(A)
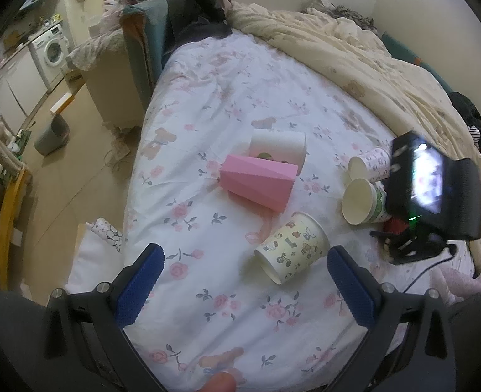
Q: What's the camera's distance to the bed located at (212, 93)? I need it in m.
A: 0.372 metres.
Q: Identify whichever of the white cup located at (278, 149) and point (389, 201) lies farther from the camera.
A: The white cup located at (278, 149).
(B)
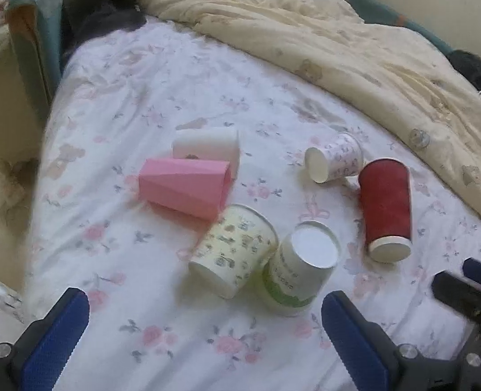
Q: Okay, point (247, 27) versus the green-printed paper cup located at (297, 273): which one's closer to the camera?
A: The green-printed paper cup located at (297, 273).
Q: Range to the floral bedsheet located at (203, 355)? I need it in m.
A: 0.213 metres.
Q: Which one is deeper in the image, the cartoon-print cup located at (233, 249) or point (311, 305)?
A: Point (311, 305).
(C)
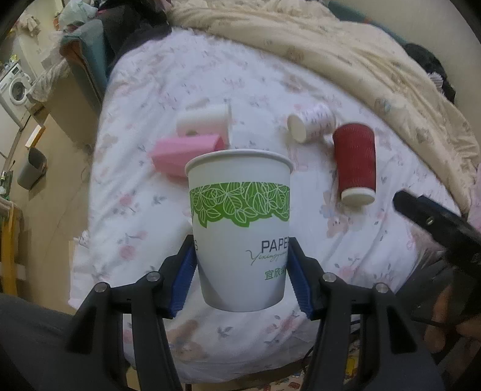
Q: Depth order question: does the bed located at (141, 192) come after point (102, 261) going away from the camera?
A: Yep.
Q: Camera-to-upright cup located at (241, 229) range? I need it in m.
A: 0.086 metres.
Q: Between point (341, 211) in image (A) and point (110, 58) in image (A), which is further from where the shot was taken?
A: Point (110, 58) in image (A).
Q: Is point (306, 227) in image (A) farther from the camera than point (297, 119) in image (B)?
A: Nope.
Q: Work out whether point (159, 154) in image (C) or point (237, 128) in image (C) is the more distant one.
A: Point (237, 128) in image (C).
